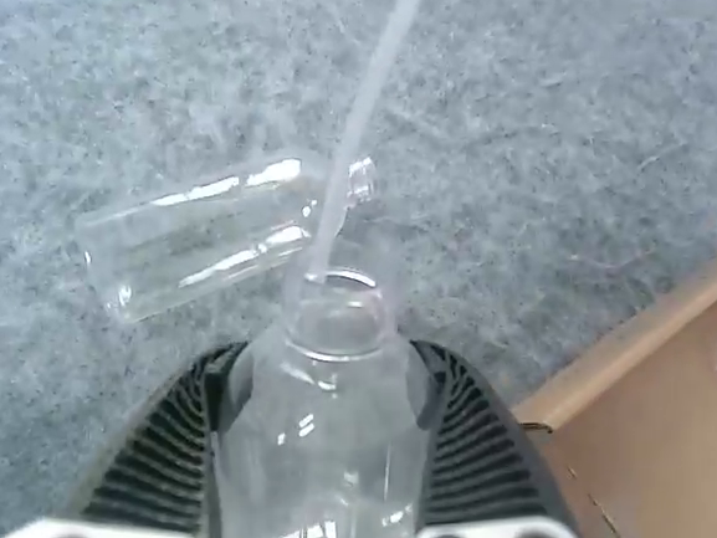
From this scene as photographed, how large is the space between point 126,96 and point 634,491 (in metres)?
0.27

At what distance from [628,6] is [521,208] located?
143 millimetres

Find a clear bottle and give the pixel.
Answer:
(319,467)

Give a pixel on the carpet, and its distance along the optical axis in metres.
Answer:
(542, 118), 0.272 metres

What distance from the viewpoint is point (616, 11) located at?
0.30 metres

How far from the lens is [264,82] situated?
0.843 ft

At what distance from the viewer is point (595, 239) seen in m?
0.26

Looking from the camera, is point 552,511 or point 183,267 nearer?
point 552,511

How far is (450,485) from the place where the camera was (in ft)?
0.29

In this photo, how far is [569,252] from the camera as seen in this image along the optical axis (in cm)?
25.1

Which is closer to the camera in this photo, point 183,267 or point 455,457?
point 455,457

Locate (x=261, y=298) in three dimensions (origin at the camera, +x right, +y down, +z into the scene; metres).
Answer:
(-0.039, 0.012, 0.225)

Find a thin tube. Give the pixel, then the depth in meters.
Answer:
[362, 118], 0.258 meters

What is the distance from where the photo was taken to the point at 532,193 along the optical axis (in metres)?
0.26

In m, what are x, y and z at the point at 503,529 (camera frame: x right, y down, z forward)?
(0.020, 0.036, 0.079)

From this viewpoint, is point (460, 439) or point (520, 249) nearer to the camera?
point (460, 439)

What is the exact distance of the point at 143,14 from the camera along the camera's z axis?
261 millimetres

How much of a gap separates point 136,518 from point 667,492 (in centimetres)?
21.1

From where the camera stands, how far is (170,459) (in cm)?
9.1

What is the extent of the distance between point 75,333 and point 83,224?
45 mm
